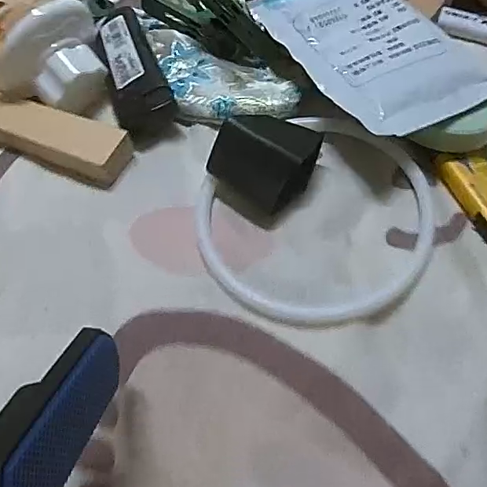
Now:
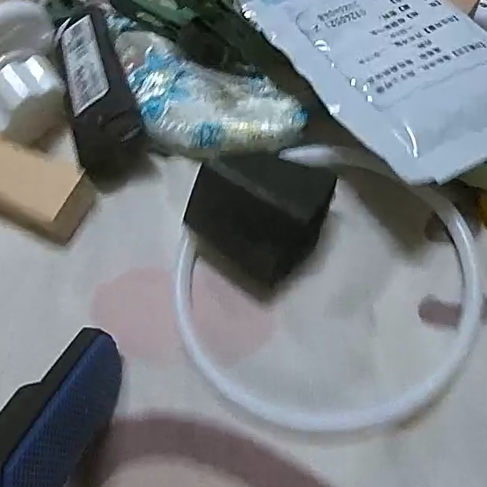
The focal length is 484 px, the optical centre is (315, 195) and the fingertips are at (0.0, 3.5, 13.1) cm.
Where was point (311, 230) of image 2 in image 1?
[304, 173]
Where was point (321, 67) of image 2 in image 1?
[312, 57]
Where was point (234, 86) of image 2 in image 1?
[243, 73]
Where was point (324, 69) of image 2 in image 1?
[314, 59]
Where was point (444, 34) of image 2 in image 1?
[408, 33]
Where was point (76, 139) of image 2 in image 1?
[116, 109]
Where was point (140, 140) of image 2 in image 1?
[170, 110]
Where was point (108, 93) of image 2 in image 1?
[144, 74]
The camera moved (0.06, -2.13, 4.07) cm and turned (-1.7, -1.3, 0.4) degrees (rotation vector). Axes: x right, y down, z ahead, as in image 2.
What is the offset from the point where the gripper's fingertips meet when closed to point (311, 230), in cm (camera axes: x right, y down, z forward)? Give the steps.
Match in image 1: (304, 173)
Lens distortion: small
Corrected for the turn = (304, 173) rotated by (1.7, 1.3, -0.4) degrees = (315, 159)
Shift in y = 159 - 230 = -71 px
Pixels from centre = 159 - 195 = -36 px
Depth = (focal length * move down - pixels from centre * move ahead) / shift = (484 * (-2.13) - (-36) * 4.07) / (-71) = (-1030.92 - (-146.52)) / (-71) = -884.4 / (-71) = 12.5 cm
Right of the camera = (x - centre x) * depth / focal length = (311 - 315) * 12.5 / 484 = -0.1 cm
Down from the camera = (y - centre y) * depth / focal length = (230 - 195) * 12.5 / 484 = 0.9 cm
From the fingertips = (right, down, depth) - fingertips = (-0.1, 0.9, 12.5) - (0.0, 3.5, 13.1) = (-0.1, -2.6, -0.6) cm
Between the fingers? no
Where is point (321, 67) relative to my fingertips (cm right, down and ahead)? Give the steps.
Match in image 1: (312, 57)
Lens distortion: too large to triangulate
Estimated depth ≈ 13.9 cm
Right of the camera = (x - centre x) * depth / focal length = (321 - 315) * 13.9 / 484 = 0.2 cm
Down from the camera = (y - centre y) * depth / focal length = (67 - 195) * 13.9 / 484 = -3.7 cm
From the fingertips = (right, down, depth) - fingertips = (0.2, -3.7, 13.9) - (0.0, 3.5, 13.1) = (0.2, -7.2, 0.8) cm
Between the fingers? no
